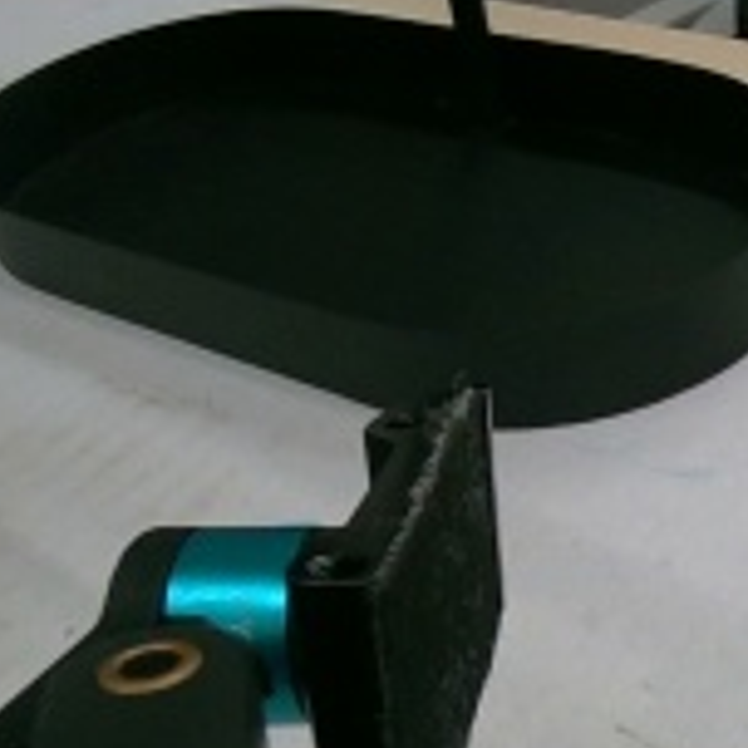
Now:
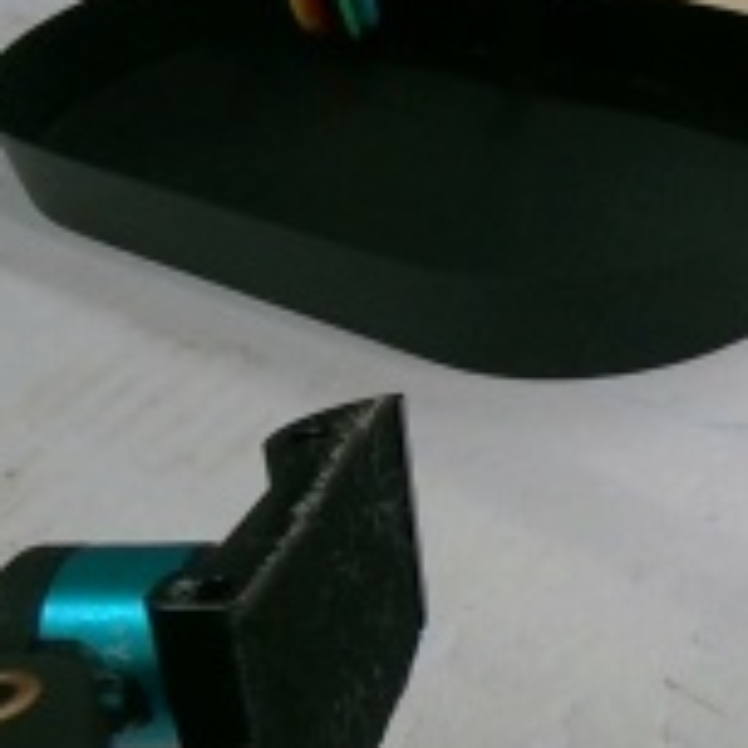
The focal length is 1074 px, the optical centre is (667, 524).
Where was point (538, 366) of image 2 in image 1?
[495, 417]
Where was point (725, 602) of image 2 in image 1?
[676, 647]
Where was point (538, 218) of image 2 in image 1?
[497, 270]
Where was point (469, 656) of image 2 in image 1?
hidden
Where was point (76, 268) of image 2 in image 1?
[42, 326]
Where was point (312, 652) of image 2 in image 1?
on the gripper
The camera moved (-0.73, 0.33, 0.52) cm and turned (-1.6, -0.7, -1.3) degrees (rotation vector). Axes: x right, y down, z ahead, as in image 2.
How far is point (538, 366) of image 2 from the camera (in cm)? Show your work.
In image 1: (495, 417)
Lens distortion: small
With the camera's turn undone = (495, 417) rotated by (1.6, 0.7, 1.3) degrees = (511, 383)
Parallax in x = 511 - 538 = -27 px
Pixels from centre = 511 - 667 = -156 px
Depth = (focal length * move right - pixels from centre * move ahead) / parallax = (1074 * (-0.73) - (-156) * 0.52) / (-27) = (-784.02 - (-81.12)) / (-27) = -702.9 / (-27) = 26.0 cm
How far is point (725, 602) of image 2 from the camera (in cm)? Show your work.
In image 1: (676, 647)
Lens distortion: small
With the camera's turn undone = (676, 647) rotated by (1.6, 0.7, 1.3) degrees = (687, 617)
Parallax in x = 687 - 725 = -38 px
Pixels from centre = 687 - 667 = 20 px
Depth = (focal length * move right - pixels from centre * move ahead) / parallax = (1074 * (-0.73) - 20 * 0.52) / (-38) = (-784.02 - 10.4) / (-38) = -794.42 / (-38) = 20.9 cm
